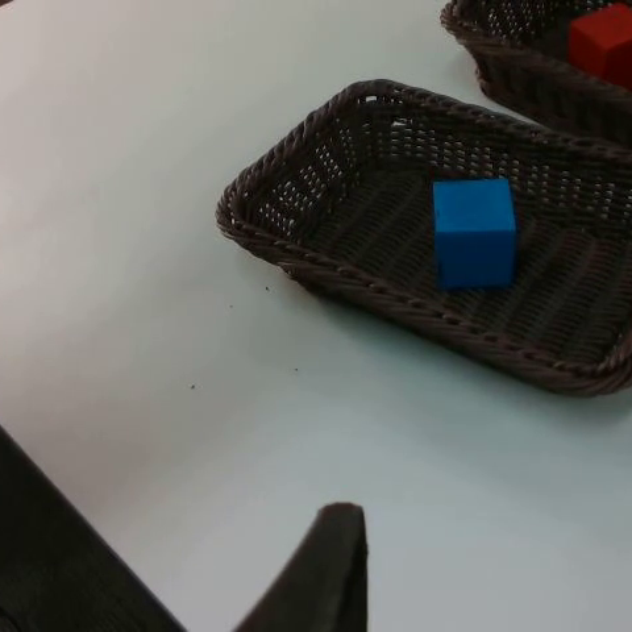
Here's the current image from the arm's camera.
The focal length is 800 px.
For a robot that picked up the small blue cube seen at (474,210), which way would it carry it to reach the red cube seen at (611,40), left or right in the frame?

right

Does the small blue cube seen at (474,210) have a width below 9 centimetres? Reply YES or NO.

YES

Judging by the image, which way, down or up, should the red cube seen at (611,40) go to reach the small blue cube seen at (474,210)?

down

